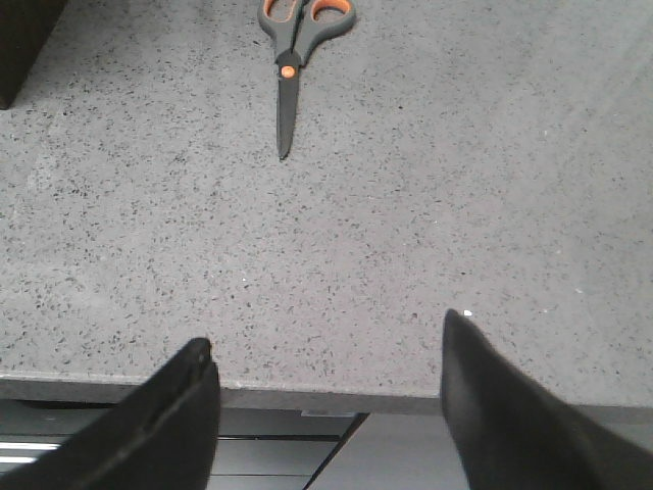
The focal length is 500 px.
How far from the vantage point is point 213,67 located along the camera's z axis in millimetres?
375

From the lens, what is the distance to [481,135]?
37.5 cm

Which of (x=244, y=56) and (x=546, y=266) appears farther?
(x=244, y=56)

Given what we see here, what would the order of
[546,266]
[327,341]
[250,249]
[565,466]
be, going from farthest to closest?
[546,266] → [250,249] → [327,341] → [565,466]

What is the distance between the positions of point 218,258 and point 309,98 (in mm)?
150

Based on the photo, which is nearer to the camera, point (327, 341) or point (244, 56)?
point (327, 341)

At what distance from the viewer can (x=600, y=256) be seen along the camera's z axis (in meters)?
0.326

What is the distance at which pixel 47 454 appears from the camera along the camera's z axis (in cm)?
7.1

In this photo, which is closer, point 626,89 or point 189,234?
point 189,234

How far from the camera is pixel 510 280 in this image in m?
0.307

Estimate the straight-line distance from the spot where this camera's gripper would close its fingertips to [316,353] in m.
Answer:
0.152

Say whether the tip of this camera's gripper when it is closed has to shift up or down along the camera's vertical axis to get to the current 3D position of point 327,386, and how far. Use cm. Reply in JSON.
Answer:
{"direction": "down", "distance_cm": 4.6}

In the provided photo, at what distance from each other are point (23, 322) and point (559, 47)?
1.516 ft

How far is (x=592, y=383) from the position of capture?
0.278 metres

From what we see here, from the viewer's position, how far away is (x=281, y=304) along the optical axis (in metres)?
0.277

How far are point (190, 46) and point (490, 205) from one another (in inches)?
9.87

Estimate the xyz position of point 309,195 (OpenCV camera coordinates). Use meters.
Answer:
(-0.009, -0.024, 0.322)

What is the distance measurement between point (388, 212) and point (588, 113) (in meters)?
0.207

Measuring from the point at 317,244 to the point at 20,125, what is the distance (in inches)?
7.97

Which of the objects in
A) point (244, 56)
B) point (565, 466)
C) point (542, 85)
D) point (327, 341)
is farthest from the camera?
point (542, 85)

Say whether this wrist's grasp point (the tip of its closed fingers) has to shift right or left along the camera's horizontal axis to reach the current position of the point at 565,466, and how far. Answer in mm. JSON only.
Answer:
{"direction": "right", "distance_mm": 28}

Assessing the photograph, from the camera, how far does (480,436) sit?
93 mm

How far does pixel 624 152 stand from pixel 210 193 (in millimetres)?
311

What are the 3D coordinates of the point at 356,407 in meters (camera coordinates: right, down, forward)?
(0.018, 0.094, 0.271)

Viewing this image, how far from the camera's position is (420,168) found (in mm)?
348

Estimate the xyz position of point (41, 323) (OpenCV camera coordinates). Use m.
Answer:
(-0.141, 0.045, 0.254)

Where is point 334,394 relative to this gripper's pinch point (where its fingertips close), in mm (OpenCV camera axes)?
(2, 51, 142)
